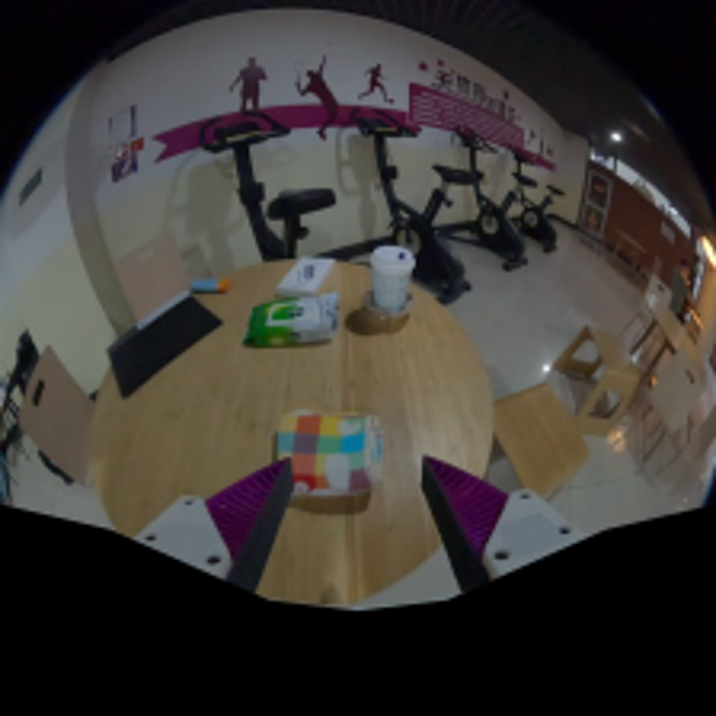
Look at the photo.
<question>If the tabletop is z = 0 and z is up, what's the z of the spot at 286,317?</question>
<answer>3.9 centimetres.</answer>
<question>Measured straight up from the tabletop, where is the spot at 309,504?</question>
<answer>0.0 centimetres.</answer>
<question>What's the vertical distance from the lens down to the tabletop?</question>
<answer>39.3 centimetres.</answer>
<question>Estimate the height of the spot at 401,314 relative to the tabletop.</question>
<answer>2.6 centimetres.</answer>
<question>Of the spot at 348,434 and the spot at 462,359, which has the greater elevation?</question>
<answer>The spot at 348,434.</answer>
